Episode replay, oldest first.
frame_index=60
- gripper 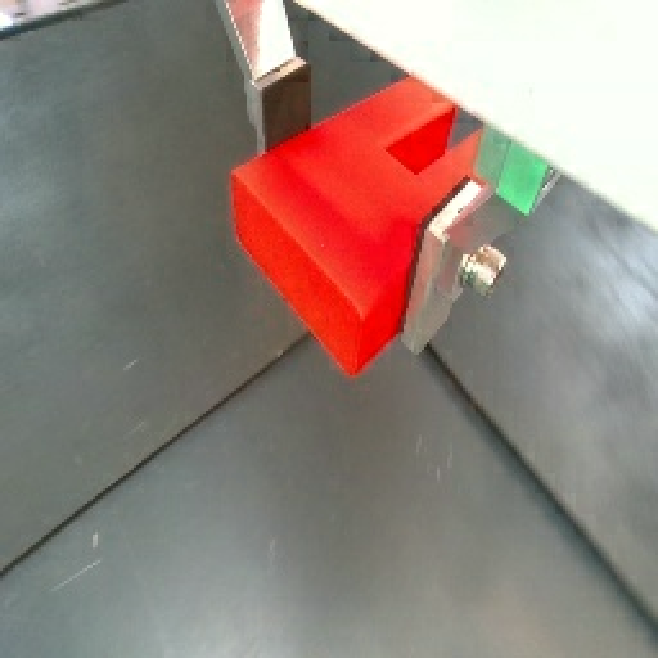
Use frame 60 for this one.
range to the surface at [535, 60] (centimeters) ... 6.3
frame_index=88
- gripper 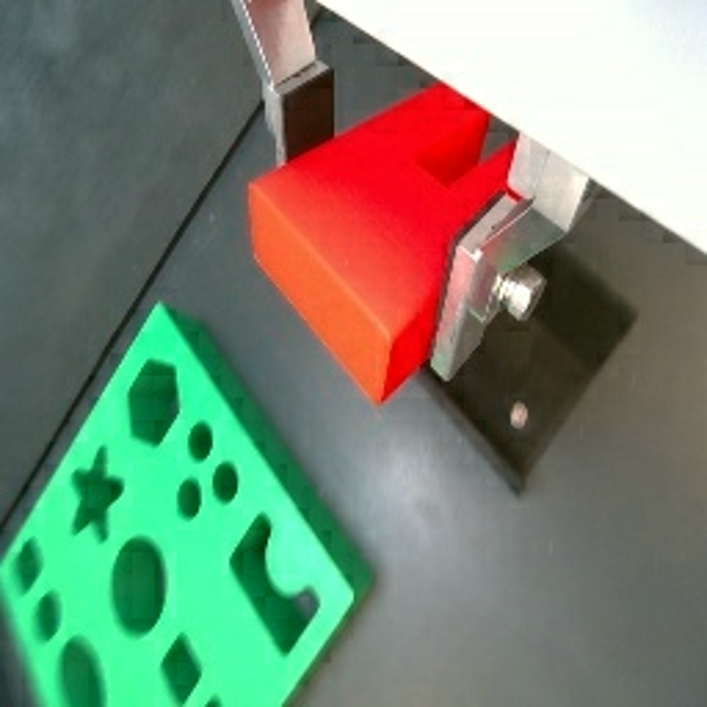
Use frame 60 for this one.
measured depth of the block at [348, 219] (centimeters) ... 13.4
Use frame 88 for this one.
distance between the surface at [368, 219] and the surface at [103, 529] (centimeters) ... 31.6
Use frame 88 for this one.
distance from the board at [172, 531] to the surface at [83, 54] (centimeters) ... 29.4
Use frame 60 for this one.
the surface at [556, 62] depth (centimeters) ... 6.1
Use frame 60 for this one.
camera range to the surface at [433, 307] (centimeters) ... 12.2
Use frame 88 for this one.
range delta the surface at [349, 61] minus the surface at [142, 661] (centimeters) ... 7.3
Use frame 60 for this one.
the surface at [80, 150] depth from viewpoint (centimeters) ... 24.3
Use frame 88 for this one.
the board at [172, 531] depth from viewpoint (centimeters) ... 31.2
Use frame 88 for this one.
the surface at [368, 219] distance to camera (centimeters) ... 13.6
